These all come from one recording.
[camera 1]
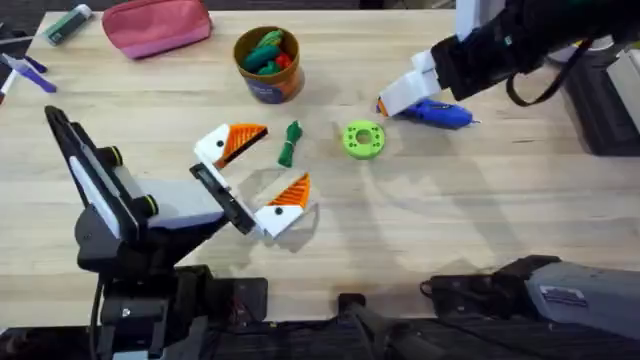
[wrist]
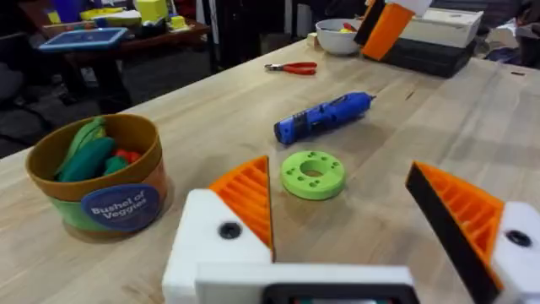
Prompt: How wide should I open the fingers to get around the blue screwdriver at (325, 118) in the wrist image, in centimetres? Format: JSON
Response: {"value_cm": 4.7}

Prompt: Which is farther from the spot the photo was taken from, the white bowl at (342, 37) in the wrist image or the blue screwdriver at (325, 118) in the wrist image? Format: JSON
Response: {"value": "white bowl"}

